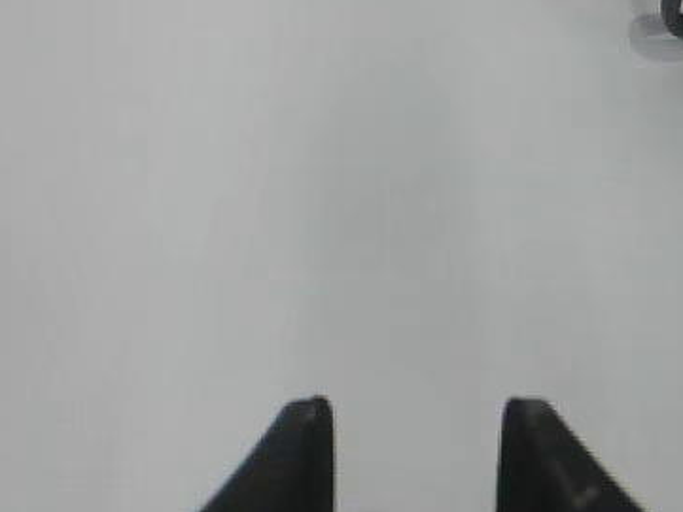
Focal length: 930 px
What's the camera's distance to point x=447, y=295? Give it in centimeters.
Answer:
roughly 35.1 centimeters
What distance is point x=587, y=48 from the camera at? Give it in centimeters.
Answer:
roughly 42.9 centimeters
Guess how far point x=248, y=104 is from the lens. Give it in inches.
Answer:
roughly 17.4 inches
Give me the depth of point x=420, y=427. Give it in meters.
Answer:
roughly 0.318 meters
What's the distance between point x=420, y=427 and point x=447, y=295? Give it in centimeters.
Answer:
roughly 5.6 centimeters
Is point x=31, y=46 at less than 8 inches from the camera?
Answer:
nope
